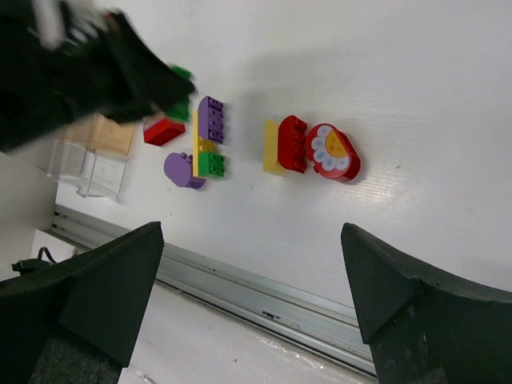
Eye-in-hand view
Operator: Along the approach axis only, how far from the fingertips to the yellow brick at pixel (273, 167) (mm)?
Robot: 171 mm
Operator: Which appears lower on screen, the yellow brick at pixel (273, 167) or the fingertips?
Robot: the fingertips
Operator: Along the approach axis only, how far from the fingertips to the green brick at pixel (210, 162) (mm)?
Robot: 222 mm
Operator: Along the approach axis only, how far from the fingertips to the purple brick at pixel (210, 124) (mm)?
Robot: 261 mm
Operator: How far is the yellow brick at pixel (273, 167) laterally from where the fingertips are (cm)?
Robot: 1.6 cm to the right
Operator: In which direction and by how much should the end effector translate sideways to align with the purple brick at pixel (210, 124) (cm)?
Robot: 6.7 cm to the left
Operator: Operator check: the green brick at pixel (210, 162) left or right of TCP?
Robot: left
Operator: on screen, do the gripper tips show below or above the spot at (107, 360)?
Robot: above
